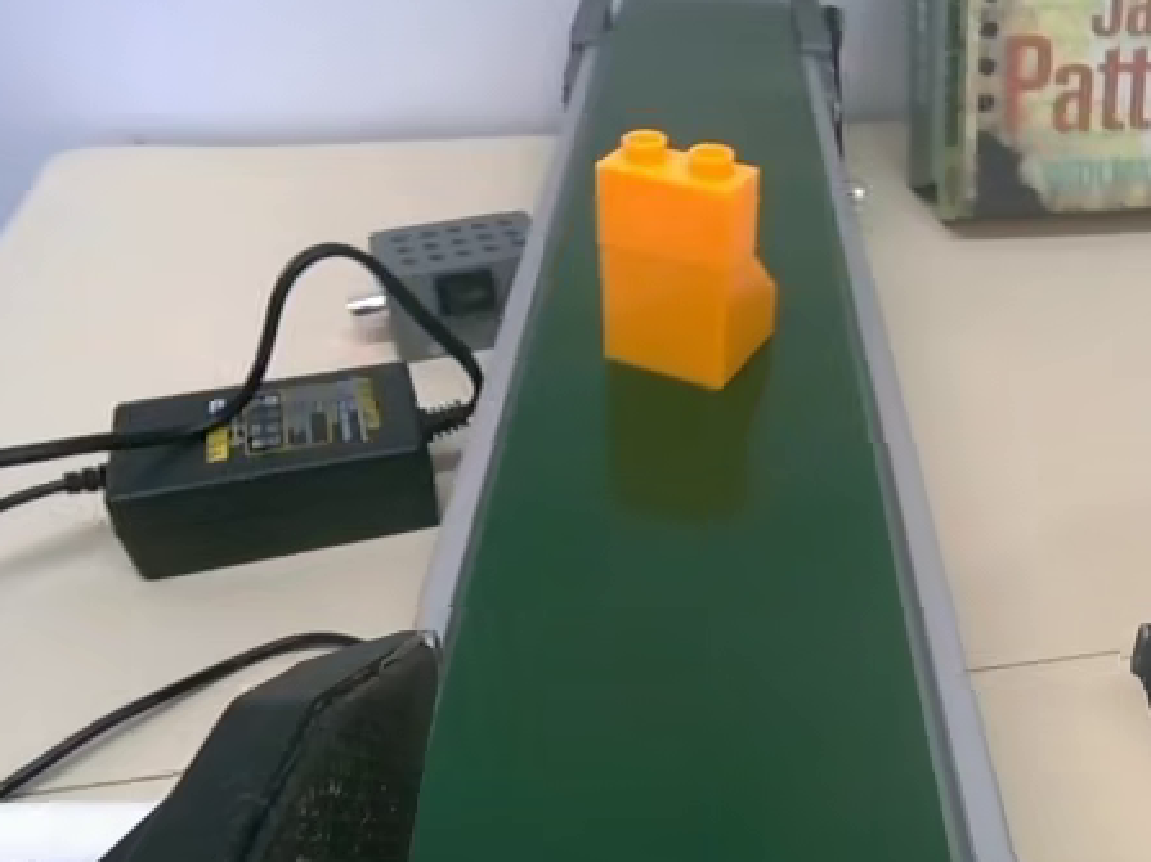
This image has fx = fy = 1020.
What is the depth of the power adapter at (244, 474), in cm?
27.1
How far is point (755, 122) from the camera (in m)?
0.371
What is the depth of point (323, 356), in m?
0.379
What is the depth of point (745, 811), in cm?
15.2
